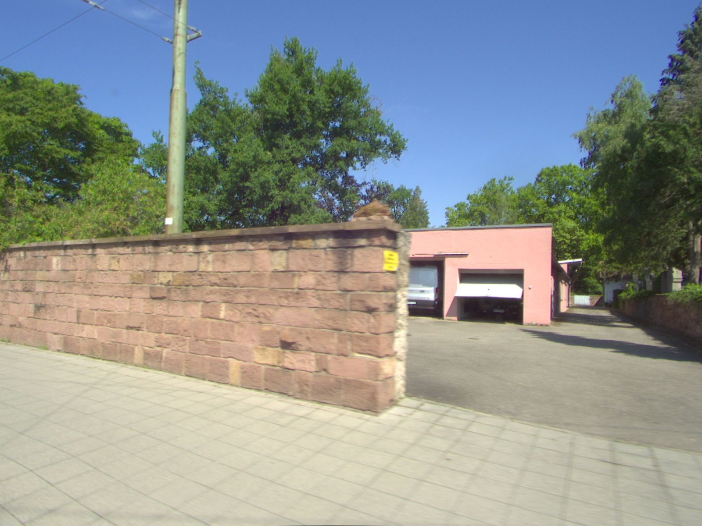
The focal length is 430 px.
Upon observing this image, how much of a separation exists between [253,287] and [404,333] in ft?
30.5

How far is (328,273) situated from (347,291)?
300 mm

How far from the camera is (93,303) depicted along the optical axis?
23.2 ft

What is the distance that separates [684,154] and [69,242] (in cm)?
1994

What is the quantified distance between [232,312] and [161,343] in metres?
1.52

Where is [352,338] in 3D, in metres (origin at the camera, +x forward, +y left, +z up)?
(4.64, -0.01, -0.78)

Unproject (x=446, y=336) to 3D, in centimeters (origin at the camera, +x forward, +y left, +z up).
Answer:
(1389, -304, -226)

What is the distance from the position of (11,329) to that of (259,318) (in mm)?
6666

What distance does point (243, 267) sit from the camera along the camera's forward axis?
5466mm

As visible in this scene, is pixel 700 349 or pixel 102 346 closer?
pixel 102 346

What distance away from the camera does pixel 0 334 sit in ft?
28.5

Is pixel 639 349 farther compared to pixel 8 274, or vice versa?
pixel 639 349

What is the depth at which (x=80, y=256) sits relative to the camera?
735 cm

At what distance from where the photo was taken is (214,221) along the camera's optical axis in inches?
1010

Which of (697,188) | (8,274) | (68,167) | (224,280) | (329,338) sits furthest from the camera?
(68,167)

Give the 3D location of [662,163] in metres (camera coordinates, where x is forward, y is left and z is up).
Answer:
(17.32, -11.99, 3.68)

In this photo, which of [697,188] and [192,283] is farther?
[697,188]

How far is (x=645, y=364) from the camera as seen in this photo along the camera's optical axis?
9.08 meters

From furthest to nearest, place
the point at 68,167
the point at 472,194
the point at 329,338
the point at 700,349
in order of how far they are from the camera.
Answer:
the point at 472,194 > the point at 68,167 > the point at 700,349 > the point at 329,338

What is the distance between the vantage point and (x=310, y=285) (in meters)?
4.94

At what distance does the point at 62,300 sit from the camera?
24.8ft

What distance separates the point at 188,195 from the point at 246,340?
24.3 m

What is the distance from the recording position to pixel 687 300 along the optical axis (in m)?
13.2
